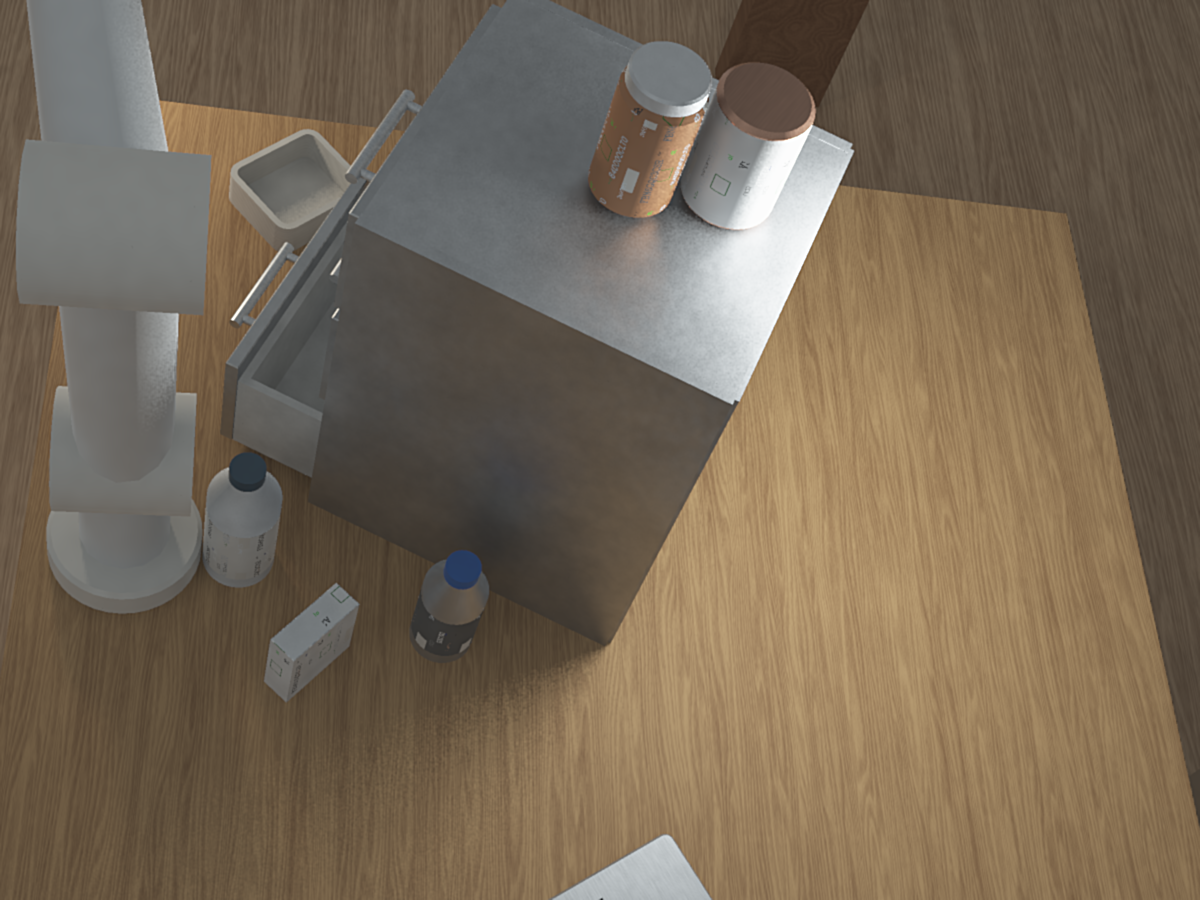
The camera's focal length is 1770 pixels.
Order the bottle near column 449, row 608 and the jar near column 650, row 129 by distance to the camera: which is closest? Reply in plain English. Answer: Checking the bottle near column 449, row 608 against the jar near column 650, row 129, the one with less depth is the jar.
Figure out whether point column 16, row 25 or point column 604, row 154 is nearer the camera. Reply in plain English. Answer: Comparing how far point column 604, row 154 and point column 16, row 25 are from the camera, the nearer is point column 604, row 154.
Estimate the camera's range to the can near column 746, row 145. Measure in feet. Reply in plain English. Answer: The scene depth at the can near column 746, row 145 is 4.1 feet.
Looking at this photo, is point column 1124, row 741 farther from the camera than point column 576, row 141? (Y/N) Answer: Y
